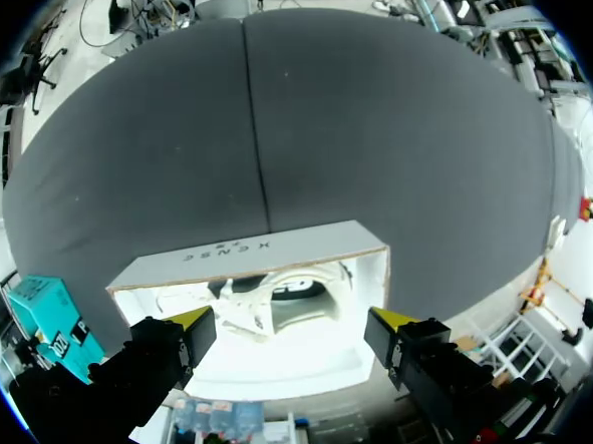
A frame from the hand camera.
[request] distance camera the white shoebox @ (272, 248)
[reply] about 25.9 centimetres
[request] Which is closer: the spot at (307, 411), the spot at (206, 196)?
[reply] the spot at (206, 196)
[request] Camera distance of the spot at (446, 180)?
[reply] about 30.9 centimetres
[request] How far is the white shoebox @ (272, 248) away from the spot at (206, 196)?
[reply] about 12.1 centimetres
